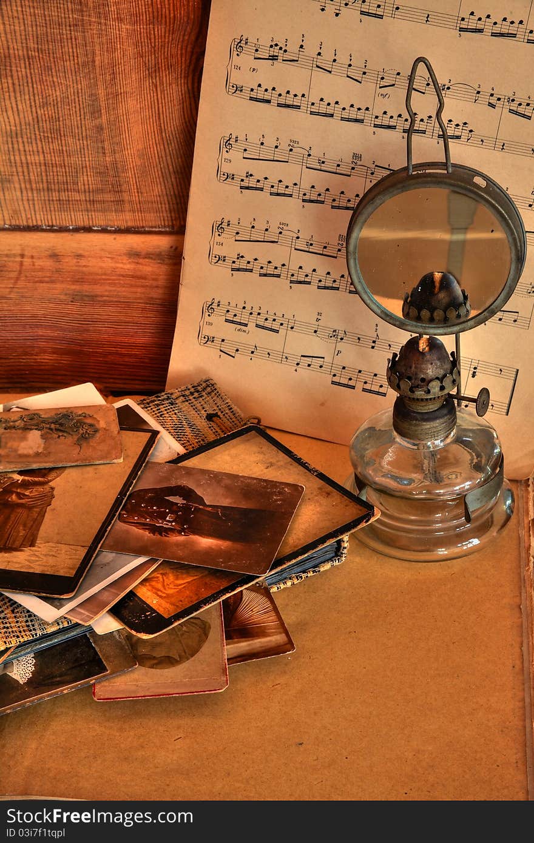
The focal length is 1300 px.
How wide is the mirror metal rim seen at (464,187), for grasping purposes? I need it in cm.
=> roughly 8.9 centimeters
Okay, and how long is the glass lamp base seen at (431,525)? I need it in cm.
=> roughly 8.6 centimeters
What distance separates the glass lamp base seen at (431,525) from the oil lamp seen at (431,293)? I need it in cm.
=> roughly 13.2 centimeters
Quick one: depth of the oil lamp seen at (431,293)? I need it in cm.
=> roughly 67.0 centimeters
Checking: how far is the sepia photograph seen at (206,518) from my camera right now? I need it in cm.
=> roughly 68.7 centimeters
